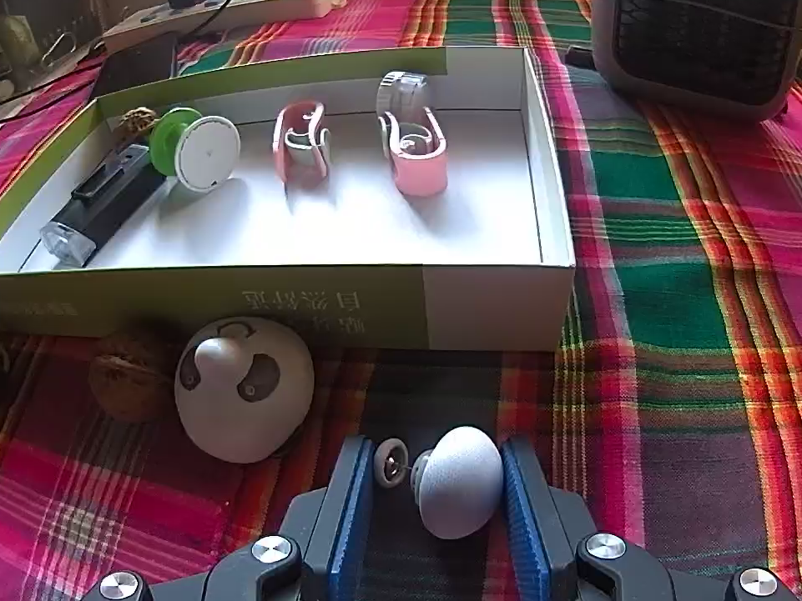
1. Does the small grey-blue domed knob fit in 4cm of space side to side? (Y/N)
Y
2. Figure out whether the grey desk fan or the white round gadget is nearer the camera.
white round gadget
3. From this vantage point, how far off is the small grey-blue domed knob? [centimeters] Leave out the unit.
10.4
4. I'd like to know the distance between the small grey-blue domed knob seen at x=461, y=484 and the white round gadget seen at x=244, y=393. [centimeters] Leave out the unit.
5.9
